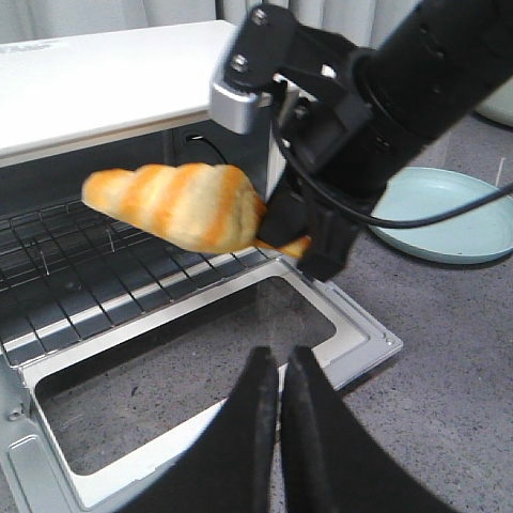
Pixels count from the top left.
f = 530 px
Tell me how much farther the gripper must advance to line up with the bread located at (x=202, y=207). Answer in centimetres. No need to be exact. About 22 cm, forward only.
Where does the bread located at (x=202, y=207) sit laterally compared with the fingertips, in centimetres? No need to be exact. 5 cm left to line up with the bread located at (x=202, y=207).
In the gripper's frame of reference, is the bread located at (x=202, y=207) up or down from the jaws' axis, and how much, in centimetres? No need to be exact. The up/down offset of the bread located at (x=202, y=207) from the tool axis, in the gripper's frame, is 3 cm down.
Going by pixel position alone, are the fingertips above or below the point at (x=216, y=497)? The fingertips appear above the point at (x=216, y=497) in the camera image.
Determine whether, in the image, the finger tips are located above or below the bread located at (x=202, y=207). In the image, the finger tips are below the bread located at (x=202, y=207).
